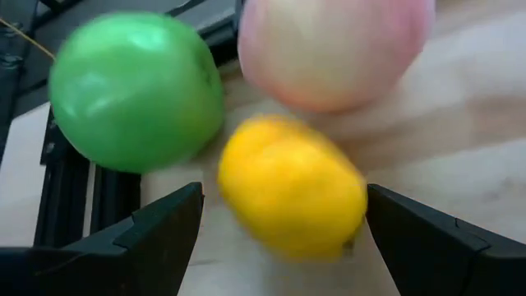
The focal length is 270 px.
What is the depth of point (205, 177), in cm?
16.2
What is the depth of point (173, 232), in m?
0.078
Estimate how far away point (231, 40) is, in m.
0.163
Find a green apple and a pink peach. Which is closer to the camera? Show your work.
Green apple: pixel (135, 90), depth ≈ 11.1 cm
Pink peach: pixel (337, 49), depth ≈ 9.1 cm
Comparison: 9.1 < 11.1
Closer to the camera: pink peach
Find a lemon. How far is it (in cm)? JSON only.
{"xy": [292, 189], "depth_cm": 8.5}
